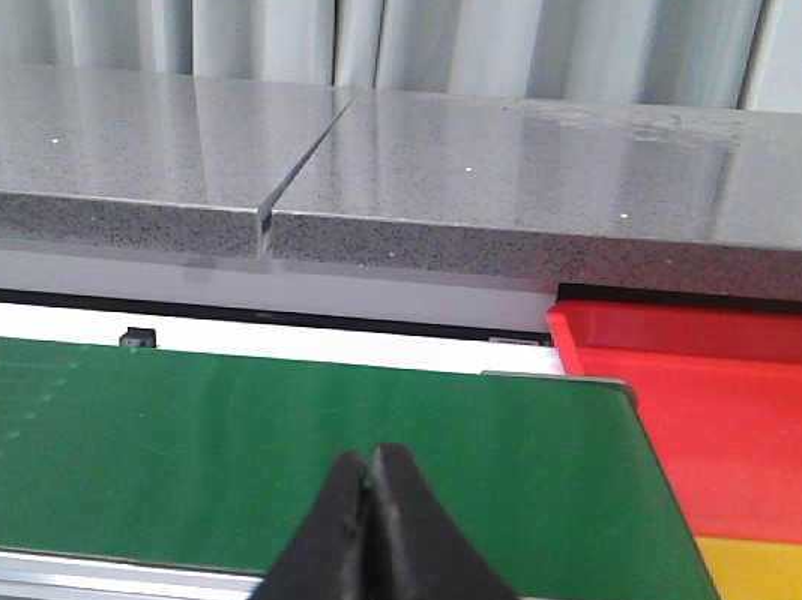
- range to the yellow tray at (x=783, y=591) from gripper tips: 0.309 m.
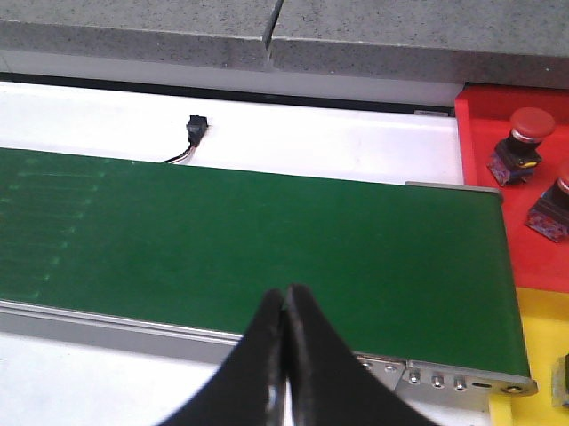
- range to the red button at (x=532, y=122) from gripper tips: 0.373 m.
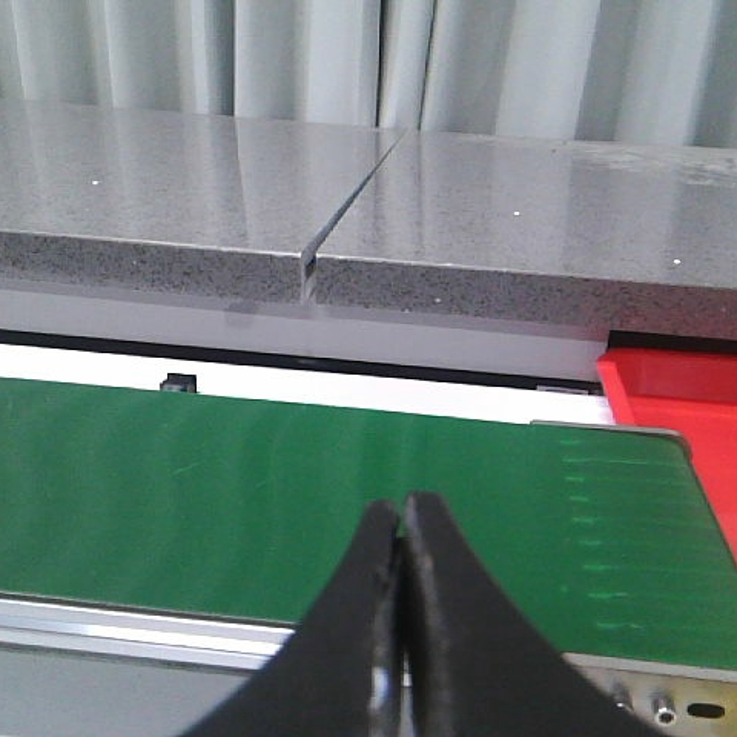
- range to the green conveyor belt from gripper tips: 0.226 m.
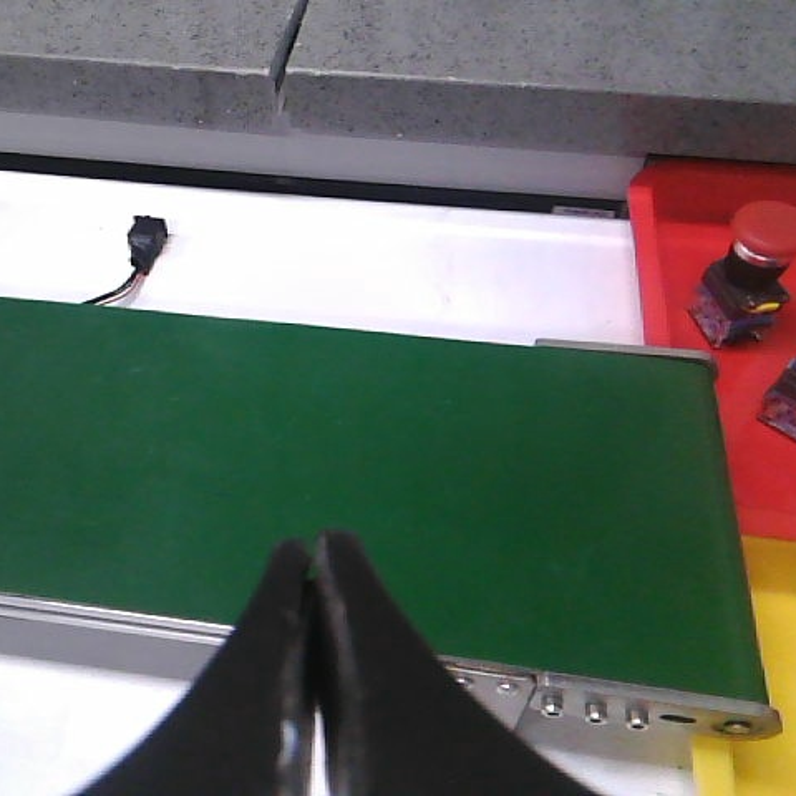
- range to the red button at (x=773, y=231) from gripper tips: 0.371 m.
